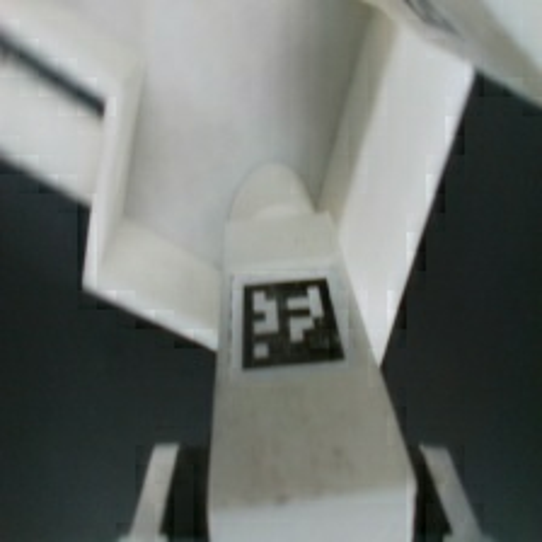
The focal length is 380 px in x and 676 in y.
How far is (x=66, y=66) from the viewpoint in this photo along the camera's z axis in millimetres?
98

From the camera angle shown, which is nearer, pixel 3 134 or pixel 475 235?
pixel 3 134

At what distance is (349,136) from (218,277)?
5.5 cm

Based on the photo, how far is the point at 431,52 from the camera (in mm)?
104

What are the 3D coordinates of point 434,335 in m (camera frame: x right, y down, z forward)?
(0.066, 0.016, 0.159)

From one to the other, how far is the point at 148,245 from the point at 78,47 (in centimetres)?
4.3

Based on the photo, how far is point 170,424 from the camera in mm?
156

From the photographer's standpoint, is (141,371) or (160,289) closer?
(160,289)

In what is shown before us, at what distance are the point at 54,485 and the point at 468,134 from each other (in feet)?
0.589

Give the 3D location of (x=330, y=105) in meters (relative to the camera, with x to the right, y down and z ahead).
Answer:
(0.019, -0.032, 0.132)

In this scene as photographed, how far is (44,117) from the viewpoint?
11.0 centimetres

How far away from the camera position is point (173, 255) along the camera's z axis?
0.135 meters

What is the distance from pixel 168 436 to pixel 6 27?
0.098m

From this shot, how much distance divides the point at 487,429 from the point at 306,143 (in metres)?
0.113

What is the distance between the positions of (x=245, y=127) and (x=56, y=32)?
57 millimetres

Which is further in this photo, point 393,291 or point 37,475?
point 37,475

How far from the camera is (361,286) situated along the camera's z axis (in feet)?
0.389

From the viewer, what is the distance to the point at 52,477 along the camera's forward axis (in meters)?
0.156

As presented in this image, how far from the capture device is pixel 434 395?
165 mm

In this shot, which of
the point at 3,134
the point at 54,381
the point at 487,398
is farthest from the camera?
the point at 487,398

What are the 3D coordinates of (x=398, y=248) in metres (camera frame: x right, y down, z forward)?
(0.038, -0.003, 0.116)

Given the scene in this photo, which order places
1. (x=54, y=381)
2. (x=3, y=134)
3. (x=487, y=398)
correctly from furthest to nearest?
(x=487, y=398), (x=54, y=381), (x=3, y=134)

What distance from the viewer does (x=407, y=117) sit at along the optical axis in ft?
0.355
